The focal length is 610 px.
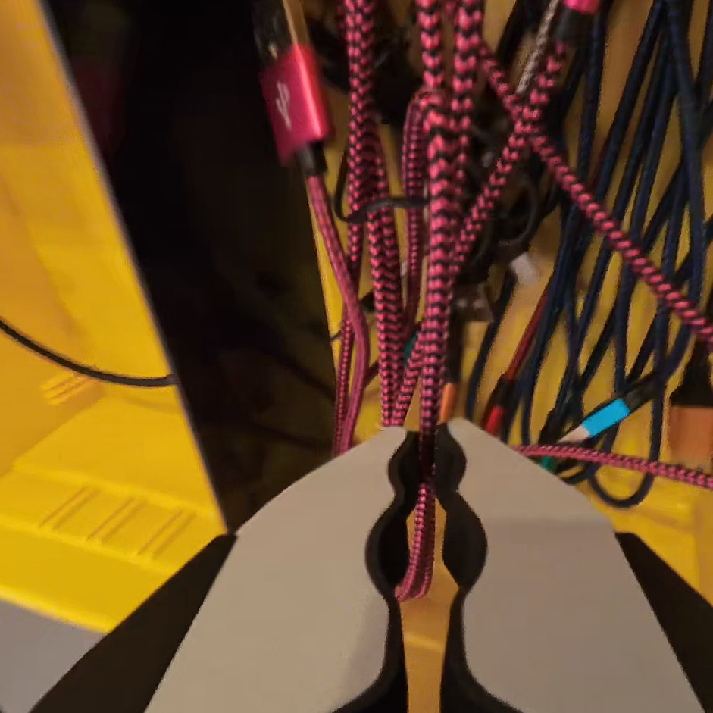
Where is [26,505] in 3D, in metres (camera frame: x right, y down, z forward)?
(-0.125, 0.062, 0.244)

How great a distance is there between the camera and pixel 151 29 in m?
0.142

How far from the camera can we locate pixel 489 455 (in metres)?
0.108

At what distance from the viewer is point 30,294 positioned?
0.885 feet

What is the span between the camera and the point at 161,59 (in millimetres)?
144

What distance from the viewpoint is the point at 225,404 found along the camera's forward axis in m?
0.167

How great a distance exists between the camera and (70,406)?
0.288 m

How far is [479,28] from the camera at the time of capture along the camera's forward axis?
0.318 feet

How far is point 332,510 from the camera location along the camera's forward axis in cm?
9.7

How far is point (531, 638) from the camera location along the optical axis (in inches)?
2.71
